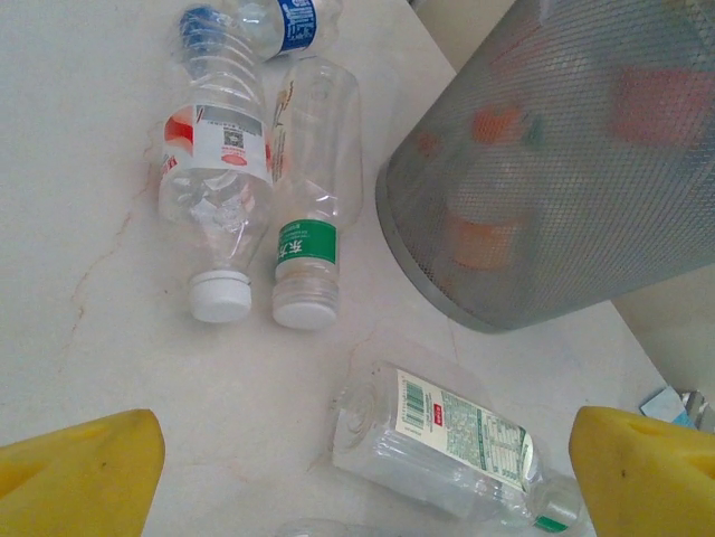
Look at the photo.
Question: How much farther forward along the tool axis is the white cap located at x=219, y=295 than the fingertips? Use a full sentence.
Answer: Looking down the gripper's axis, the fingertips are behind the white cap located at x=219, y=295 by 13 cm.

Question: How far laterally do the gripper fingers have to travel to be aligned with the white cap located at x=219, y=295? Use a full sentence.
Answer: The lateral move that lines the hand up with the white cap located at x=219, y=295 is 7 cm left.

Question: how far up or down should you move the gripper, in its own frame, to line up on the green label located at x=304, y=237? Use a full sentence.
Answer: In the tool frame, the vertical correction needed to align with the green label located at x=304, y=237 is 3 cm down.

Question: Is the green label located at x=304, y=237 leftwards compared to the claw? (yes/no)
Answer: Yes

